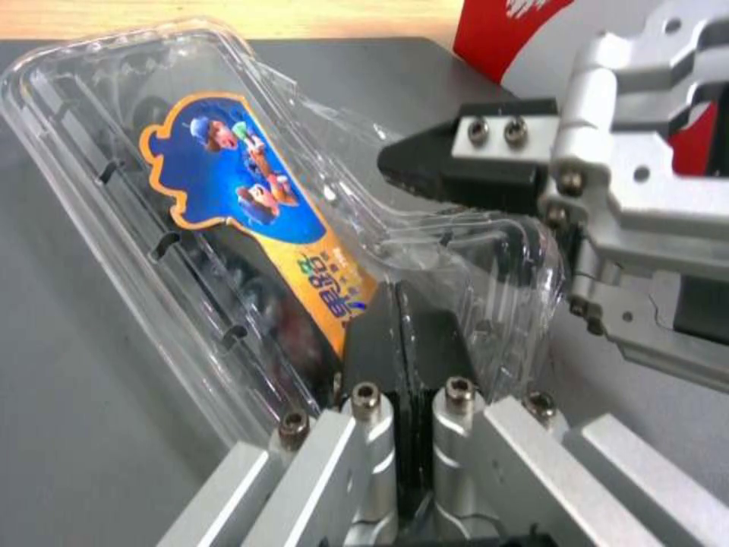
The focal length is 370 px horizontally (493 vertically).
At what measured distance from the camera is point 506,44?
1.122ft

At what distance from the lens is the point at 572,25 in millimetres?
278

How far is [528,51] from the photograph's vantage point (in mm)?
323
